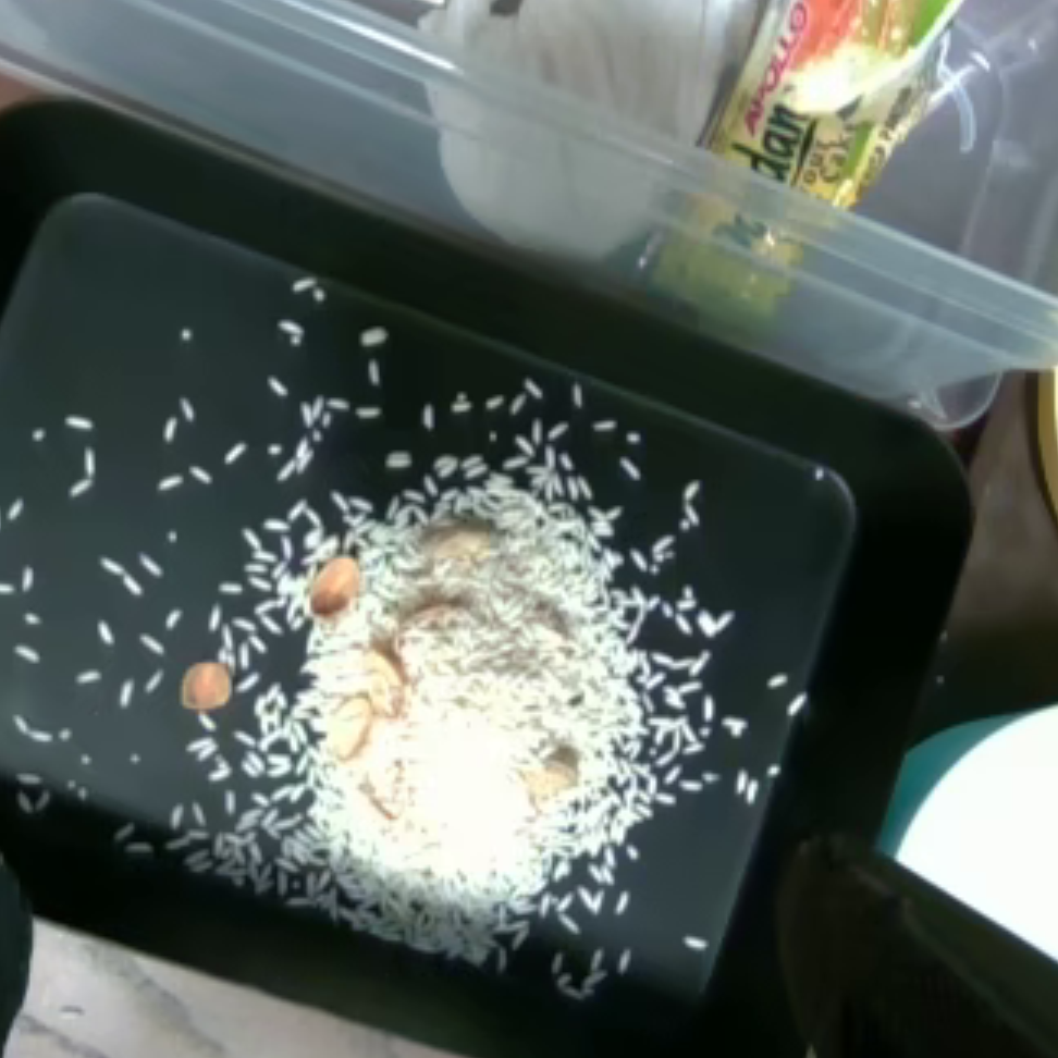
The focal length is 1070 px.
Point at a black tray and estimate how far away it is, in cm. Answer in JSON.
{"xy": [112, 240], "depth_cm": 29.3}
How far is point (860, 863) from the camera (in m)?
0.080
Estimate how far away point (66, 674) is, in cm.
28.6
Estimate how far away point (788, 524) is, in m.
0.307
